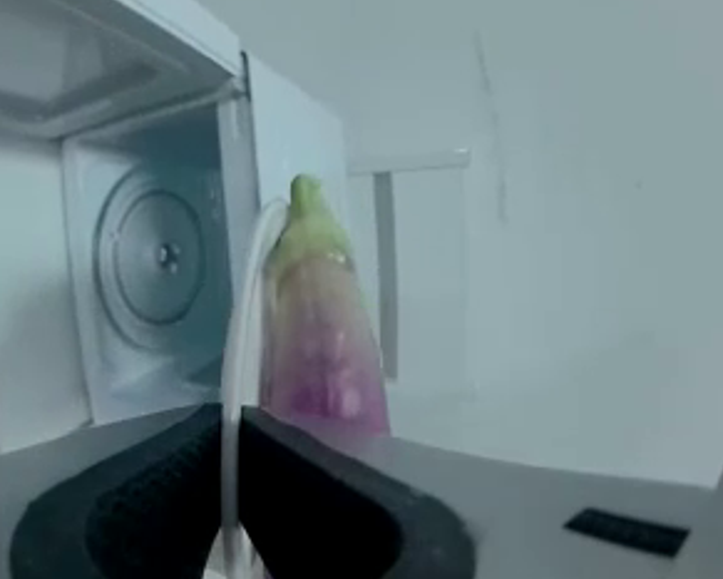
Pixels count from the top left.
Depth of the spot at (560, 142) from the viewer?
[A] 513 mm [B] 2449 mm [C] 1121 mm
[A]
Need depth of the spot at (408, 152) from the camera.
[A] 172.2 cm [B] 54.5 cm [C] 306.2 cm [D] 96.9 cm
[B]
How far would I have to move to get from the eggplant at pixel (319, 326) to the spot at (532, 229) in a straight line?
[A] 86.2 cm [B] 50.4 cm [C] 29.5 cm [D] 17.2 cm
[B]
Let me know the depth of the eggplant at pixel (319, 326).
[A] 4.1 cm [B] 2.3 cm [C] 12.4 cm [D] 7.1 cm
[C]
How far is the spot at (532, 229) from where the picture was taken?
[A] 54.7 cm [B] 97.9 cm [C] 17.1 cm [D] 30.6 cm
[A]
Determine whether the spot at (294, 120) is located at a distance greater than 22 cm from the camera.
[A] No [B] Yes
[B]
